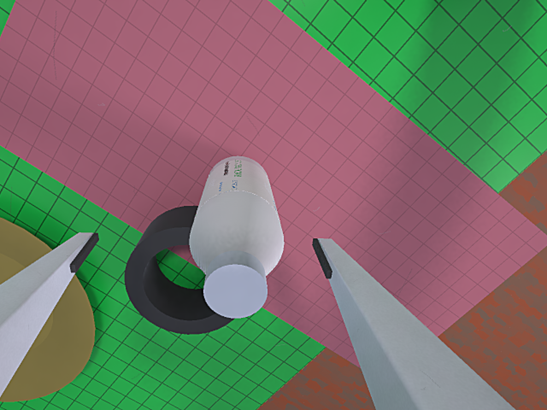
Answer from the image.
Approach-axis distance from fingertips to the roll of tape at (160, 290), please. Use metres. 0.109 m
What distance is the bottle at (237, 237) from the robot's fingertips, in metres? 0.016 m
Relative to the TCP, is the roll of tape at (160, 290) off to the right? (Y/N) N
